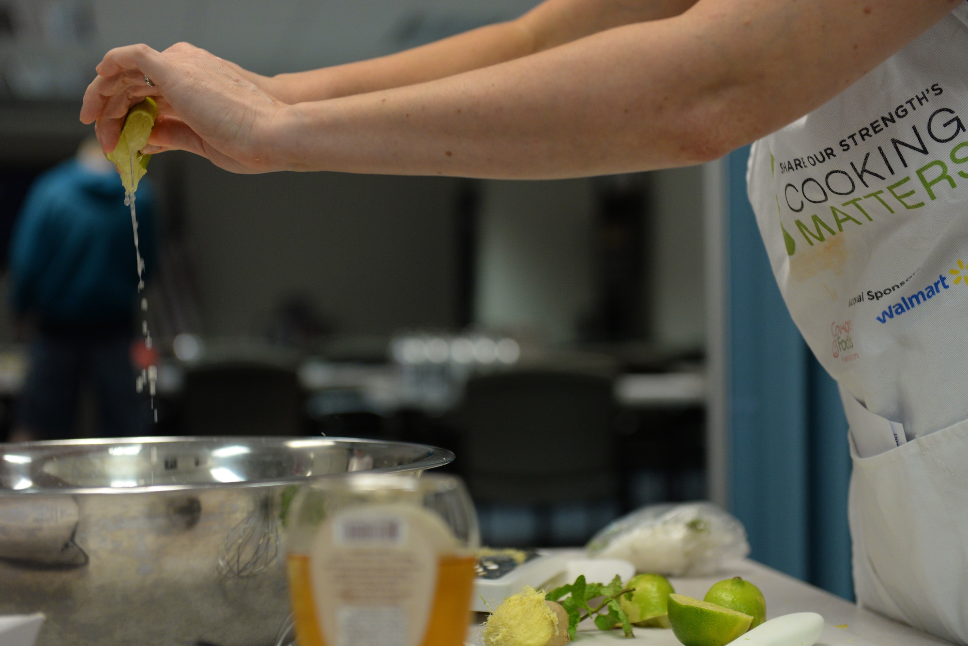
distance the clear plastic bag at pixel (673, 540) to the lime half at pixel (134, 144): 62 centimeters.
range to the spot at (962, 234): 106 centimeters.
farther from viewpoint the lime half at pixel (134, 144) vs the spot at (715, 93): The lime half at pixel (134, 144).
deeper object, the clear plastic bag vs the spot at (536, 145): The clear plastic bag.
